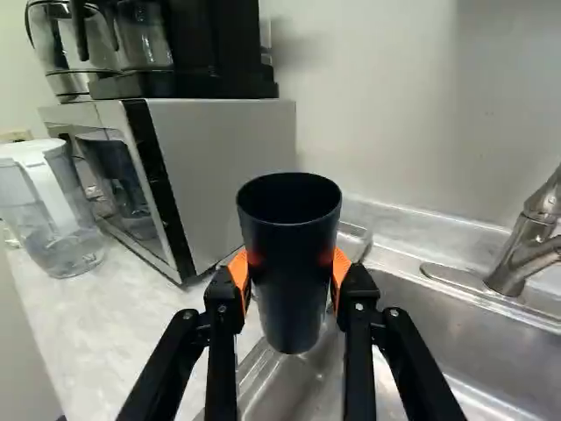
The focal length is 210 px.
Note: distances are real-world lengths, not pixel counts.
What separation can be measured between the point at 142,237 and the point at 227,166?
0.776 feet

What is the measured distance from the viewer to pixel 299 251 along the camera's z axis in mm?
121

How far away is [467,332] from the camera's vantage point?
38.3 centimetres

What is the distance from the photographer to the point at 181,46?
367mm

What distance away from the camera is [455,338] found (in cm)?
39.7

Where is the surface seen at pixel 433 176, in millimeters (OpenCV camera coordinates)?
(316, -99, 455)

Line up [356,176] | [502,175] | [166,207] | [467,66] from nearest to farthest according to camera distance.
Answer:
1. [166,207]
2. [467,66]
3. [502,175]
4. [356,176]

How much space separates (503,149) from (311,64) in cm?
44.1

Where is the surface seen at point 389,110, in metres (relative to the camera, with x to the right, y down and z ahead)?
(0.218, -0.244, 0.452)

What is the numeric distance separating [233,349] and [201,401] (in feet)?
0.75

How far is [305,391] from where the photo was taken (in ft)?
1.06

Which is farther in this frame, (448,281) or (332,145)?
(332,145)

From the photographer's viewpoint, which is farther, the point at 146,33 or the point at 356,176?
the point at 356,176

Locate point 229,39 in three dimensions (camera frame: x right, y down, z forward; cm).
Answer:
(-10.1, -30.6, 34.4)

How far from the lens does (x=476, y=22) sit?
32.9 cm

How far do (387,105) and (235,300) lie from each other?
1.658 ft

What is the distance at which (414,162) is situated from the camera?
1.530ft

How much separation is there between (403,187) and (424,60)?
0.825 feet

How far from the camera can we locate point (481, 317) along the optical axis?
0.37 m

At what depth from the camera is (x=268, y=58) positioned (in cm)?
45.8

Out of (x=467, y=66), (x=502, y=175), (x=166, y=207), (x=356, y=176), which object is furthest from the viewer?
(x=356, y=176)

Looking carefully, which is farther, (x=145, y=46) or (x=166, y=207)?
(x=145, y=46)

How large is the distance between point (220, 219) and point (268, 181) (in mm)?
263
